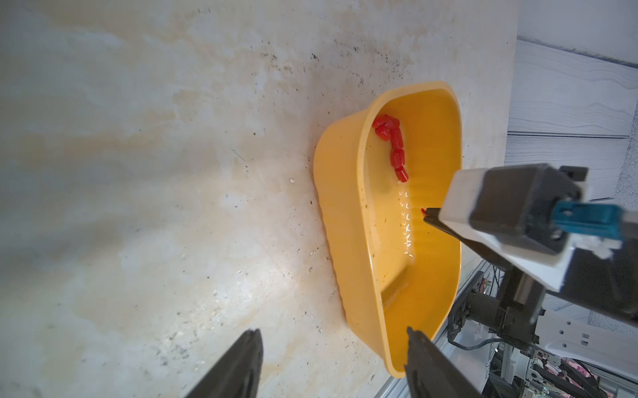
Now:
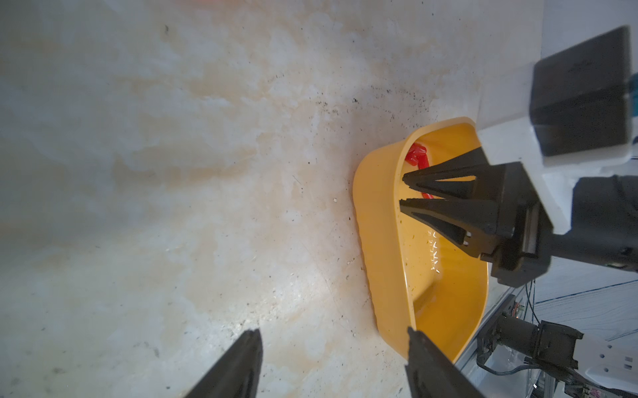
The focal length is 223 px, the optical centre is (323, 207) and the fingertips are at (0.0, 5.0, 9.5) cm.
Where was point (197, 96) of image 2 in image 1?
[64, 25]
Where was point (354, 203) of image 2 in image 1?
[315, 185]
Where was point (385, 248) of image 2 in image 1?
[350, 237]
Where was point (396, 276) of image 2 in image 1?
[363, 270]
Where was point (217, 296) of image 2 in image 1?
[131, 309]
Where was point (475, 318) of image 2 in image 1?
[448, 301]
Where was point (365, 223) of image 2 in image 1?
[329, 210]
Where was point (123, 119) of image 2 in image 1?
out of view
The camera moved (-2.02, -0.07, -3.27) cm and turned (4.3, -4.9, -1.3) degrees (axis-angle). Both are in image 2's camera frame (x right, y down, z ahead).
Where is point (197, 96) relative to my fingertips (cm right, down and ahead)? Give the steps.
Match in image 1: (64, 25)
Lens distortion: small
With the camera's turn undone = (64, 25) rotated by (-4.3, 4.9, 1.3) degrees = (120, 60)
Disparity in x = 120 - 197 = -77 px
Pixels from centre = 120 - 323 = -203 px
Depth = (focal length * move right - pixels from centre * move ahead) / disparity = (223 * (-2.02) - (-203) * (-3.27)) / (-77) = (-450.46 - 663.81) / (-77) = -1114.27 / (-77) = 14.5 cm
Right of the camera ~ -8.3 cm
Down from the camera ~ -6.8 cm
Offset = (right, down, depth) - fingertips = (-8.3, -6.8, 14.5) - (0.0, 5.0, 9.5) = (-8.3, -11.8, 5.0) cm
Would the fingertips close on that exact spot? no
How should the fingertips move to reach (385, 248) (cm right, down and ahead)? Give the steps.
Match in image 1: (350, 237)
Lens distortion: small
With the camera's turn undone = (350, 237) rotated by (-4.3, 4.9, 1.3) degrees = (369, 256)
Disparity in x = 369 - 385 = -16 px
Pixels from centre = 369 - 323 = 46 px
Depth = (focal length * move right - pixels from centre * move ahead) / disparity = (223 * (-2.02) - 46 * (-3.27)) / (-16) = (-450.46 - (-150.42)) / (-16) = -300.04 / (-16) = 18.8 cm
Right of the camera ~ 5.2 cm
Down from the camera ~ 3.3 cm
Offset = (right, down, depth) - fingertips = (5.2, 3.3, 18.8) - (0.0, 5.0, 9.5) = (5.2, -1.7, 9.3) cm
Would the fingertips close on that exact spot? no
